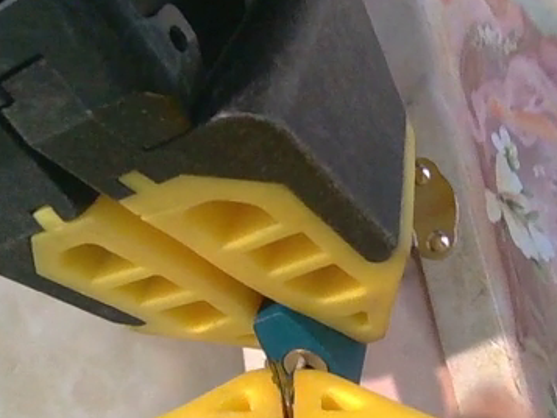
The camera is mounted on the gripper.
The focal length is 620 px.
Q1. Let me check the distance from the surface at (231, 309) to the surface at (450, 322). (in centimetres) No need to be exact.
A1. 5 centimetres

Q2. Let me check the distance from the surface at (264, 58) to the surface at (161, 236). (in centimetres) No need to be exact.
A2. 3 centimetres

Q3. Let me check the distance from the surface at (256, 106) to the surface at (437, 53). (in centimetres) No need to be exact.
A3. 10 centimetres

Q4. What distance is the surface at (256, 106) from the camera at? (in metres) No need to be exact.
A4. 0.06 metres

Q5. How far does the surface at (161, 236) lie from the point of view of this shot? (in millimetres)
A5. 89 millimetres

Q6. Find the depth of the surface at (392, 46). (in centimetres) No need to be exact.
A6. 15 centimetres

